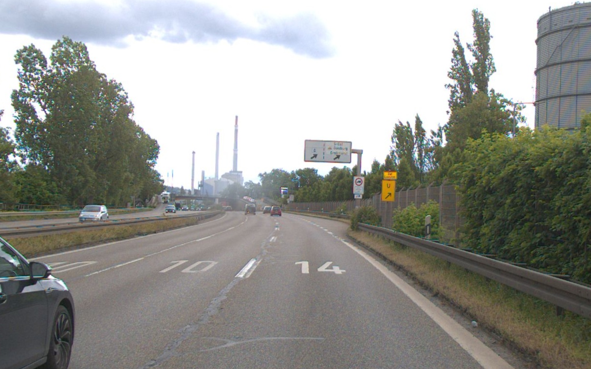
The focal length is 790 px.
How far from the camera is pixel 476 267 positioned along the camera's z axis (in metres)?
13.2

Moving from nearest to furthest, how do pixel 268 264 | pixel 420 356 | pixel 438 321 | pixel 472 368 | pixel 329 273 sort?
pixel 472 368
pixel 420 356
pixel 438 321
pixel 329 273
pixel 268 264

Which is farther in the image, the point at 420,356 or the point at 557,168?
the point at 557,168

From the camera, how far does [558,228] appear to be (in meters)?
10.7

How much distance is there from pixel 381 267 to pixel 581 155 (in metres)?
9.51

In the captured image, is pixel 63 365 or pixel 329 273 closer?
pixel 63 365

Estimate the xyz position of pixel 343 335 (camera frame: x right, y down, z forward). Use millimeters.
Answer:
(583, 1726, 9393)

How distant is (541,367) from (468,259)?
268 inches

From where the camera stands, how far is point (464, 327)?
10.0m

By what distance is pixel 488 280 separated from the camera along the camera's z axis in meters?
13.2

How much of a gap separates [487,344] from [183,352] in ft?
11.0

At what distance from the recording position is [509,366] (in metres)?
7.48

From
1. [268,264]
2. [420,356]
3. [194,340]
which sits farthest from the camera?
[268,264]

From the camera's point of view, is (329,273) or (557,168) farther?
(329,273)

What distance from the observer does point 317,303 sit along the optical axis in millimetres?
12450

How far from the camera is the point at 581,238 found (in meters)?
10.4

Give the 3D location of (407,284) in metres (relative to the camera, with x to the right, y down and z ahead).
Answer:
(2.22, 1.89, 15.42)

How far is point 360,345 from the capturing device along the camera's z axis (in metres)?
8.74

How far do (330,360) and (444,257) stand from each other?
31.1 ft

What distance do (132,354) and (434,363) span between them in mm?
3098

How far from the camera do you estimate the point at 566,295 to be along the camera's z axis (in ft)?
27.7

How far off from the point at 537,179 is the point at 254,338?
5.86m

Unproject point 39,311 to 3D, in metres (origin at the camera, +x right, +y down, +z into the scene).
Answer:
(-2.10, 1.00, 6.56)
